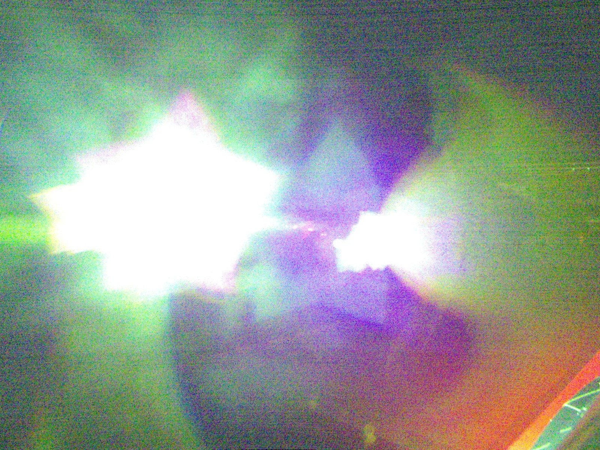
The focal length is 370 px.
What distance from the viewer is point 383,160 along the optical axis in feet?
133

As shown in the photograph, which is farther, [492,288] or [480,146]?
[480,146]

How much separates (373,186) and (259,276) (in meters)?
32.5

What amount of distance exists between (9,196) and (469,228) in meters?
39.9

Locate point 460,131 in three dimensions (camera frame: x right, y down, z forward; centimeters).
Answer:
(1707, -957, 4075)

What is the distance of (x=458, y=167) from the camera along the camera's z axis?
41.5 m

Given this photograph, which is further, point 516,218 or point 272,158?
point 272,158

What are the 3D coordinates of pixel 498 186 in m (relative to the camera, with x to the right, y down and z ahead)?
(22.30, -4.19, 43.42)

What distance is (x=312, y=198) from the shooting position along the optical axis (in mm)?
44153

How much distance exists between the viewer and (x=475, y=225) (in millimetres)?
31126

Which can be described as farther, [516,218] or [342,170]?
[342,170]

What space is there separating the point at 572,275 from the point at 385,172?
3110 cm

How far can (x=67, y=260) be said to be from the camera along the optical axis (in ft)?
29.2

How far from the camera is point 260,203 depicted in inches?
1937

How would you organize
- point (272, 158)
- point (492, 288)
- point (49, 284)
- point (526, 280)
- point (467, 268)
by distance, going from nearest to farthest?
point (49, 284), point (492, 288), point (526, 280), point (467, 268), point (272, 158)

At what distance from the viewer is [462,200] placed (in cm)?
3780

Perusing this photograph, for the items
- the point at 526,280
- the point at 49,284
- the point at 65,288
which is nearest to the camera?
the point at 65,288

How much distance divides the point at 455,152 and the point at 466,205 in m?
11.2

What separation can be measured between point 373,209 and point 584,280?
27.3 metres

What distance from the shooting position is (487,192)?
4092cm

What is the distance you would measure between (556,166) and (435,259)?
38142mm

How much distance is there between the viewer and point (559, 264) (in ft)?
47.0

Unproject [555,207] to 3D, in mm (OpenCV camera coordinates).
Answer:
(25422, -1742, 38911)
